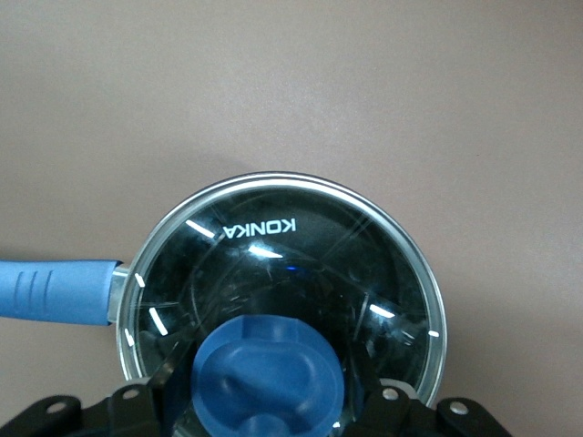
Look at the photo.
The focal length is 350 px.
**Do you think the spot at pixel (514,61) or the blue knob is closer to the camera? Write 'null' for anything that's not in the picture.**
the blue knob

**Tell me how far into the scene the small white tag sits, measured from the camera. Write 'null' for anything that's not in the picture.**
null

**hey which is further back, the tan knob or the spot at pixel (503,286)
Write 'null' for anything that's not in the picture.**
null

